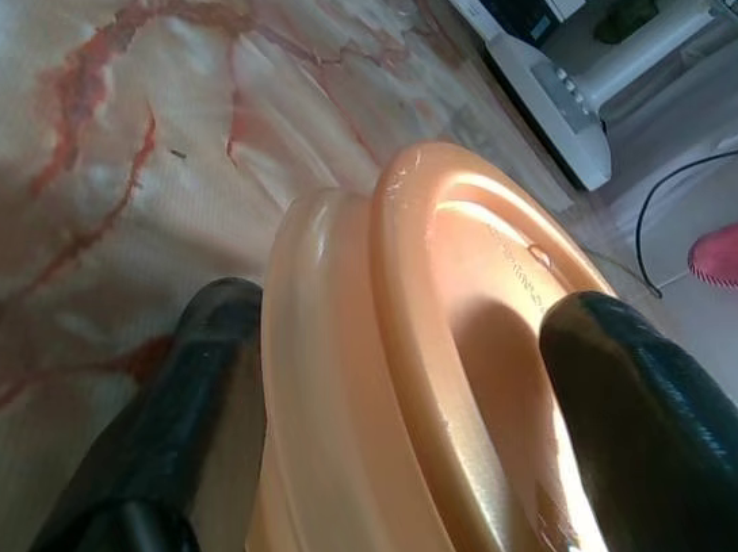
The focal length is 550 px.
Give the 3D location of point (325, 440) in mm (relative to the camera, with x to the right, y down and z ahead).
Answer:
(-6, 22, 71)

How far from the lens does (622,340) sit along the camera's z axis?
0.08 metres

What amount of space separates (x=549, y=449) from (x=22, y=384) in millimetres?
92

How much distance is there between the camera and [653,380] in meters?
0.07

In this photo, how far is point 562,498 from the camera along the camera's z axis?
9.4 cm

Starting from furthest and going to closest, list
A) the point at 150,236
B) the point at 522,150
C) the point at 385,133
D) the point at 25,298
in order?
the point at 522,150, the point at 385,133, the point at 150,236, the point at 25,298

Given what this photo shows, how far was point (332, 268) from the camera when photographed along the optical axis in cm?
8.4

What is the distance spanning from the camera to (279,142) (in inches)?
7.38

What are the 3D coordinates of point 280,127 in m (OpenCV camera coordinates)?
(-0.031, -0.052, 0.193)

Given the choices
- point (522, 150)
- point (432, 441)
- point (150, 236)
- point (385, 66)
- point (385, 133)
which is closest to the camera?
point (432, 441)

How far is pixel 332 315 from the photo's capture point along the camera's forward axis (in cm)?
7.9

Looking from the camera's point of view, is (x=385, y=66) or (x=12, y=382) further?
(x=385, y=66)

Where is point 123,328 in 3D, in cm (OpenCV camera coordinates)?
(-4.7, 1.0, 10.6)

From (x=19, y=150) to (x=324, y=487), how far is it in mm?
92

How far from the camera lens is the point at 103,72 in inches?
5.56

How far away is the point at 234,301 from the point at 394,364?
1.45 inches

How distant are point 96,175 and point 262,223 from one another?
0.04 metres

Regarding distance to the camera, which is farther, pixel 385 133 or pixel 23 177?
pixel 385 133

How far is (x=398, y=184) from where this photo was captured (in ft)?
0.33

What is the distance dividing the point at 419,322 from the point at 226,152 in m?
0.11

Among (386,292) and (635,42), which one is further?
(635,42)

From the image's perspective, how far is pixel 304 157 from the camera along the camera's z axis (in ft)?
0.64

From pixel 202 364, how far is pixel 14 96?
0.08 metres
